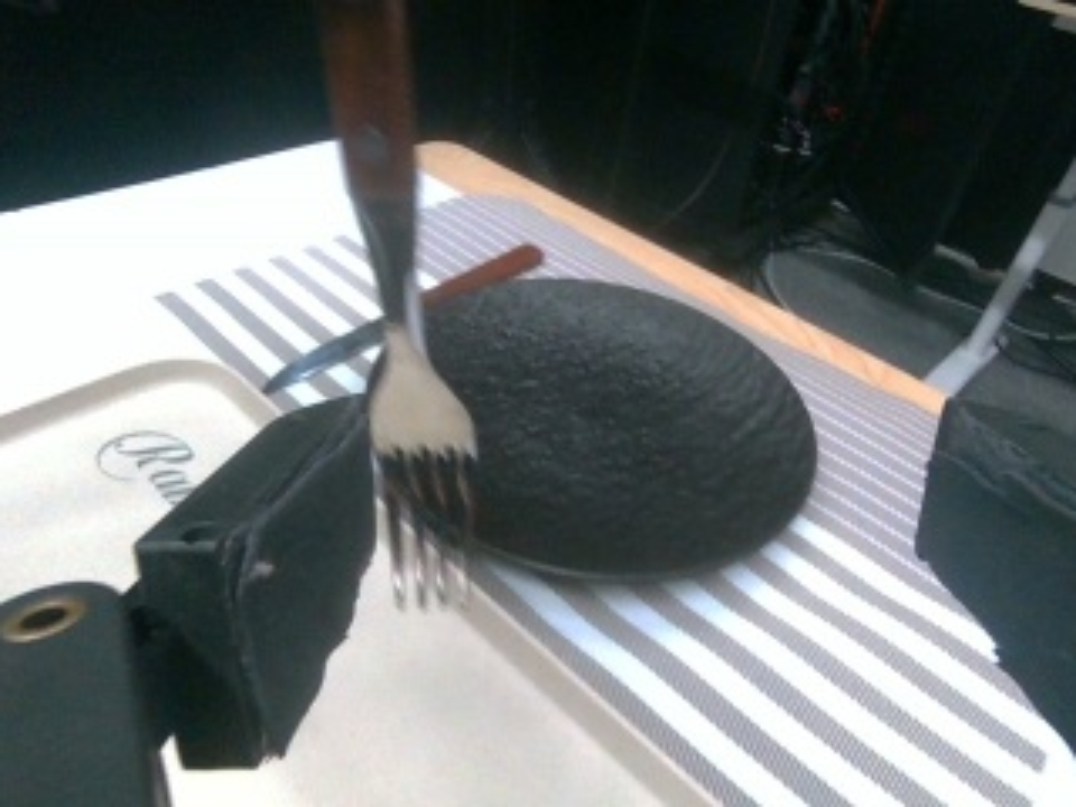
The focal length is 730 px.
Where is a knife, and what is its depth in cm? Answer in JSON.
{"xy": [522, 260], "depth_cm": 46.4}
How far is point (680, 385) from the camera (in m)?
0.38
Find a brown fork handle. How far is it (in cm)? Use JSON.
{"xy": [364, 58], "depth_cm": 12.7}
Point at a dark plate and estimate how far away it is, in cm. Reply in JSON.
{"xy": [640, 415], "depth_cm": 36.2}
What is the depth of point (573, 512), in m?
0.30
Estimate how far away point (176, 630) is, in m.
0.06
